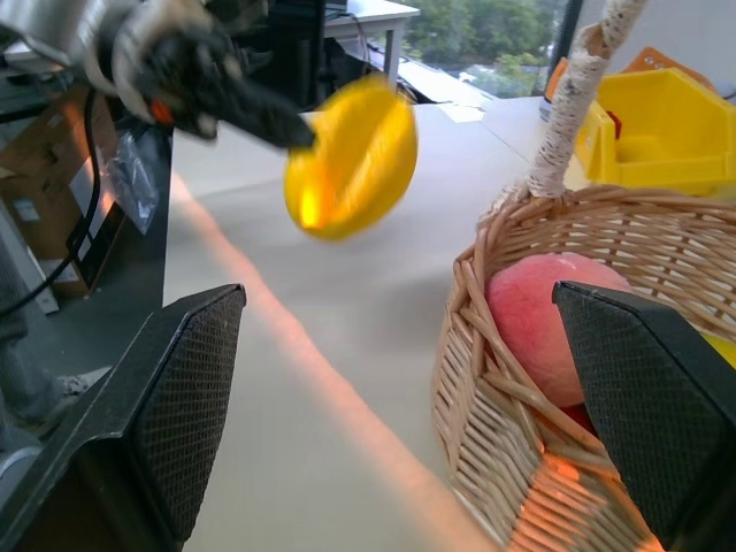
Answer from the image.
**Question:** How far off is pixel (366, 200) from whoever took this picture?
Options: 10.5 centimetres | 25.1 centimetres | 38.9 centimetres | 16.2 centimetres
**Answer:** 25.1 centimetres

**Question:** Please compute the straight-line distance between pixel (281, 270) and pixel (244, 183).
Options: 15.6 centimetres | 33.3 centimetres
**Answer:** 15.6 centimetres

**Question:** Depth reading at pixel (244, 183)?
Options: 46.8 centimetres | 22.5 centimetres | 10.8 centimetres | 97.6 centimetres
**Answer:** 46.8 centimetres

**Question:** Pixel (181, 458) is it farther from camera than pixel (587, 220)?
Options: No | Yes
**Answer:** No

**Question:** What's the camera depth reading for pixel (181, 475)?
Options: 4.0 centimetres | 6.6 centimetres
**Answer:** 6.6 centimetres

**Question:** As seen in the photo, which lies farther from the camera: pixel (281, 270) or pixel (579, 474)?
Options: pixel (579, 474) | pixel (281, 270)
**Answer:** pixel (281, 270)

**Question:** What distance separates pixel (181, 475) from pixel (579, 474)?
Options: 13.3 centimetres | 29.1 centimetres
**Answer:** 13.3 centimetres

